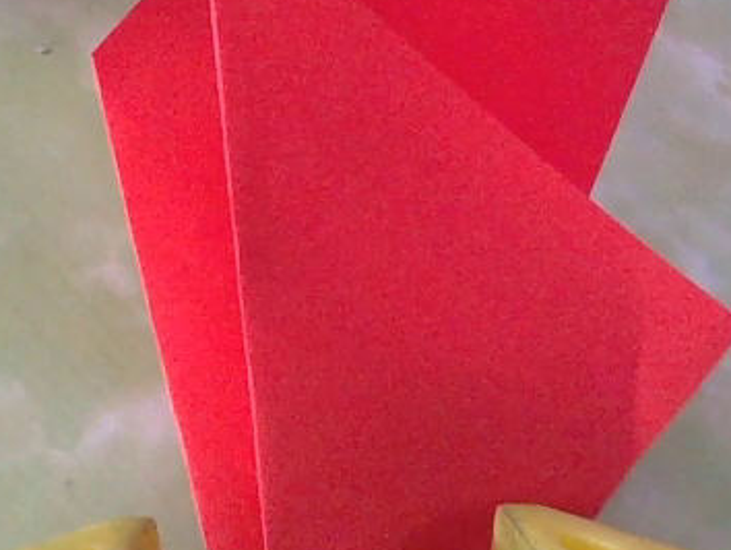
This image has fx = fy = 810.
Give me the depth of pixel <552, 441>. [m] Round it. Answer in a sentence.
Pixel <552, 441> has a depth from the camera of 0.11 m.
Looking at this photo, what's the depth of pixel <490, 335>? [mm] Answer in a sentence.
The camera is separated from pixel <490, 335> by 109 mm.
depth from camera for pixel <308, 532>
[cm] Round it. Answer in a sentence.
From the viewpoint of this photo, pixel <308, 532> is 11 cm away.
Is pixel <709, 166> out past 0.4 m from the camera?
No.
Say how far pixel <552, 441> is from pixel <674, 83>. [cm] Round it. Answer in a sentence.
As the crow flies, pixel <552, 441> to pixel <674, 83> is 11 cm.
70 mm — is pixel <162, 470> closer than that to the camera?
No.
